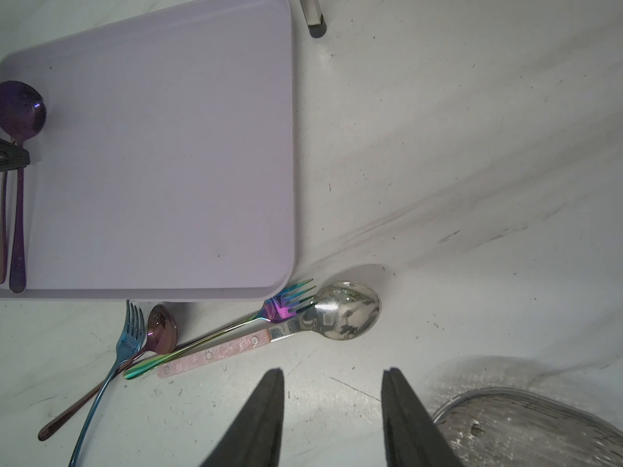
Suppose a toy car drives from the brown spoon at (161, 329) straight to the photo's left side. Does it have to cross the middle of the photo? No
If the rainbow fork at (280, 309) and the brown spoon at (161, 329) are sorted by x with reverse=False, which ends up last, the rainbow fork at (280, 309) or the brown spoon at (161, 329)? The rainbow fork
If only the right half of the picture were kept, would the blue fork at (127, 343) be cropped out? Yes
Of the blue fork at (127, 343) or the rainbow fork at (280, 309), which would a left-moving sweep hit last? The blue fork
